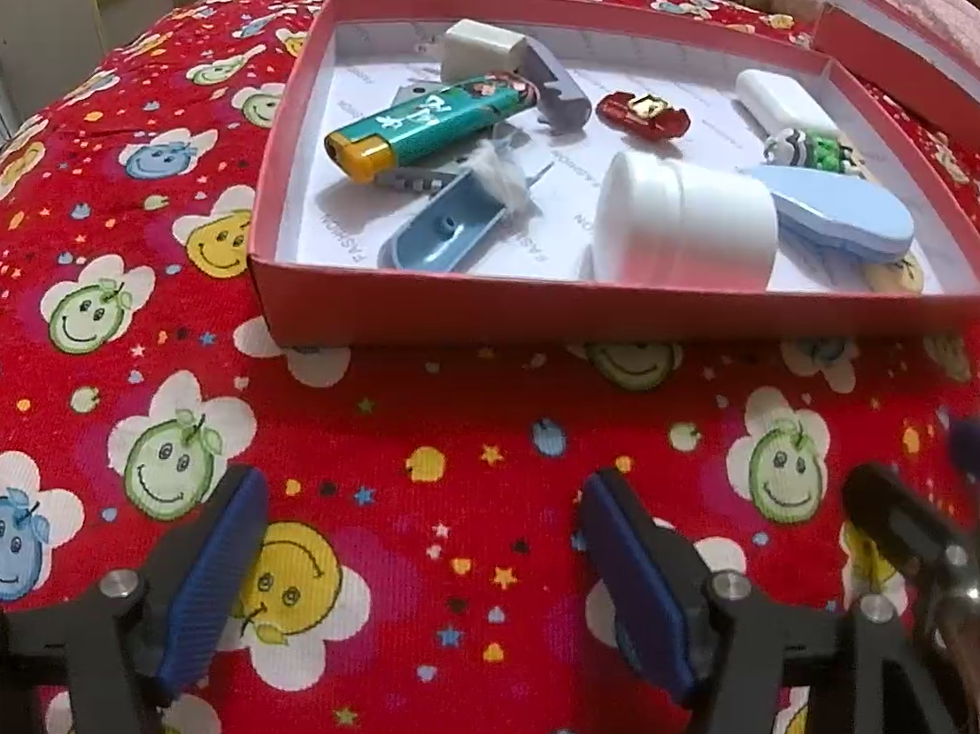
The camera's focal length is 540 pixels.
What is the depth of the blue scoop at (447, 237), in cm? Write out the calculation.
Real span ≈ 1.9 cm
Endpoints: (420, 208), (465, 257)
Span in pixels = √((465 - 420)² + (257 - 208)²) = 67 px
Depth = focal length · real span / span in pixels = 540 · 1.9 / 67 = 15.3 cm
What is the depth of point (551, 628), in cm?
10.1
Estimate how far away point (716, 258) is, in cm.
11.8
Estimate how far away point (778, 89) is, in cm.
19.9
